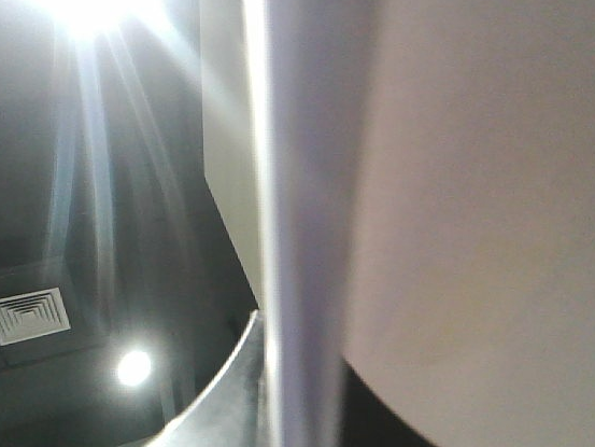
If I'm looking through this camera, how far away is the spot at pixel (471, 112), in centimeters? 28.3 centimeters.
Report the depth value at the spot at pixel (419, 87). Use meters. 0.297 meters.
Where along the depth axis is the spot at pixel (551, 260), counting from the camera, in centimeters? 26.3 centimeters.
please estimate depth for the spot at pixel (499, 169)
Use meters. 0.279 meters.
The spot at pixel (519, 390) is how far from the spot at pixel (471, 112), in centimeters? 15.3 centimeters.
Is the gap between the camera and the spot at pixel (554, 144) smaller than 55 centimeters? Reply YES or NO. YES.
